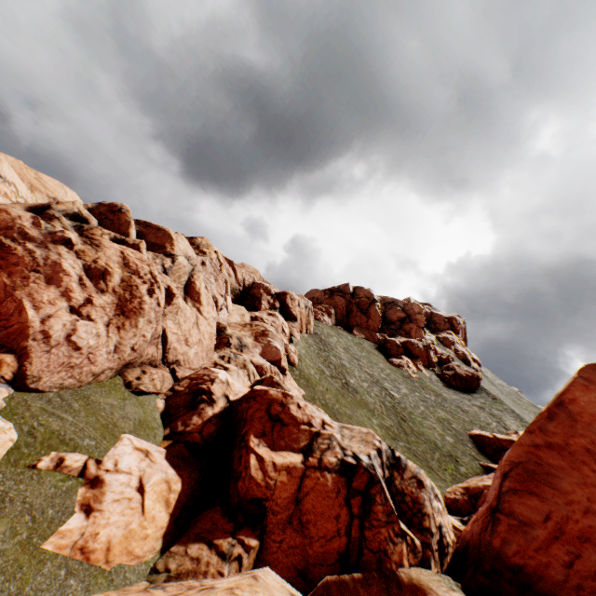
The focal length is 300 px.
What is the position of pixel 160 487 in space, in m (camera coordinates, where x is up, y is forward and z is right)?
(-6.27, 9.87, -4.55)

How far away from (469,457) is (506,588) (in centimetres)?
2534

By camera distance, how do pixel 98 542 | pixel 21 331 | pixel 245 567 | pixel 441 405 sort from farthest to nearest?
pixel 441 405
pixel 21 331
pixel 245 567
pixel 98 542

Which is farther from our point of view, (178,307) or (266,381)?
(266,381)

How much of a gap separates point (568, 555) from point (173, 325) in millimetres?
19885

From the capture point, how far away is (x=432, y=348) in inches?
2470

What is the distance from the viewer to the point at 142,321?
13.4 meters

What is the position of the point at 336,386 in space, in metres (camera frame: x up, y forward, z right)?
(-10.58, 35.44, 4.60)

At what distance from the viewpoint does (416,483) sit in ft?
43.7

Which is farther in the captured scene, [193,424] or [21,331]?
[193,424]

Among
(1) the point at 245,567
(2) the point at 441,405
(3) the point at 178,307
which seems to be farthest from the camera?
(2) the point at 441,405

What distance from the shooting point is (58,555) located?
23.7 feet

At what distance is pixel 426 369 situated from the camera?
58906 millimetres

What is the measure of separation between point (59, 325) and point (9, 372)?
6.34 feet

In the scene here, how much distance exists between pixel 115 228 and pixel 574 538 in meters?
25.7

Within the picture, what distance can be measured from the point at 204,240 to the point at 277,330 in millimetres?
13717

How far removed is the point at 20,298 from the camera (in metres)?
10.5

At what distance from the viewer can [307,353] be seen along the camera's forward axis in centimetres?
3875

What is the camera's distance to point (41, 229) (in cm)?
1302

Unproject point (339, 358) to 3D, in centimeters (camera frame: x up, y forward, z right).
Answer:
(-897, 4384, 610)

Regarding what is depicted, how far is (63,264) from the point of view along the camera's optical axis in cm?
1217

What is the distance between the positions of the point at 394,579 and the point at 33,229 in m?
18.5

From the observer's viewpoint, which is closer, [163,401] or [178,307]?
[163,401]
